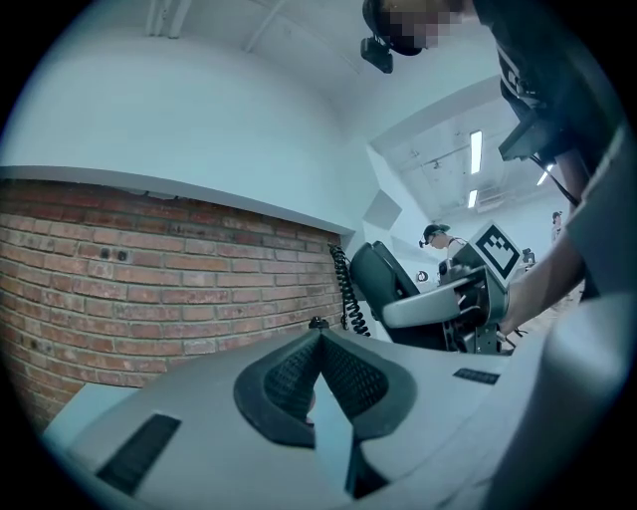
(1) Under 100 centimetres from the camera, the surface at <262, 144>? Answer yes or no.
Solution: yes
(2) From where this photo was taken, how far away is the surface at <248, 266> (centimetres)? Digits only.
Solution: 58.0
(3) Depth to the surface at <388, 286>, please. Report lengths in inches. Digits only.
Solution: 6.2
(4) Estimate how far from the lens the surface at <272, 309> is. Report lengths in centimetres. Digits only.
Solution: 60.5
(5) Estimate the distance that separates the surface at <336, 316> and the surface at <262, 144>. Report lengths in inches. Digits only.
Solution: 38.6
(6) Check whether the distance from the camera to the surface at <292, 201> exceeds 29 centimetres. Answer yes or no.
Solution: yes
